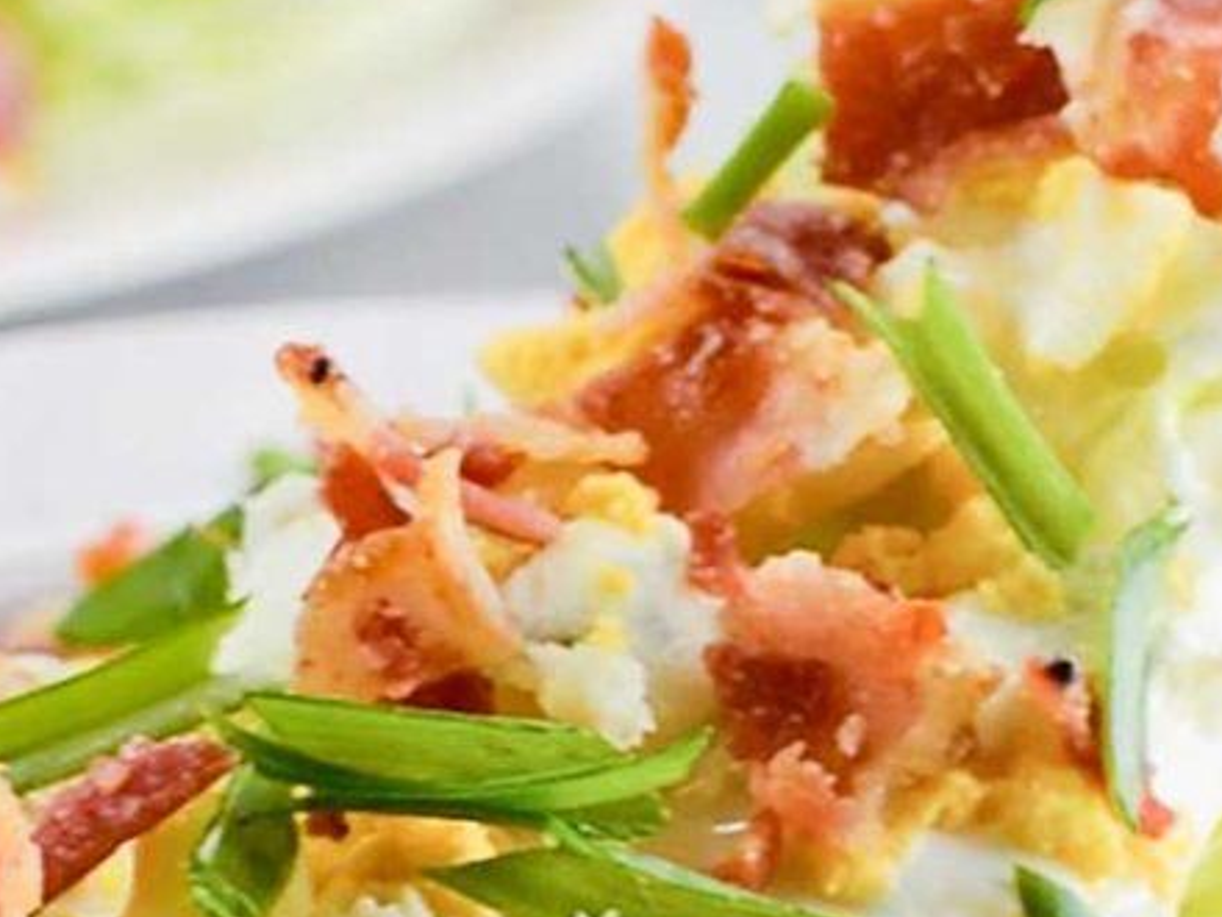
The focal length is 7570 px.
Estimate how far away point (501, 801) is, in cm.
47.7
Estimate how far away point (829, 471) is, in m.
0.507
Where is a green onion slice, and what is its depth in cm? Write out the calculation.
Position in the image: (454, 762)
Endpoints: (226, 734), (687, 779)
Span in the image = √((687 − 226)² + (779 − 734)²) = 463 px
True span ≈ 2.9 cm
Distance from the camera = focal length × true span ÷ span in the image = 7570 × 2.9 ÷ 463 = 47.4 cm
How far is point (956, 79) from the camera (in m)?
0.520
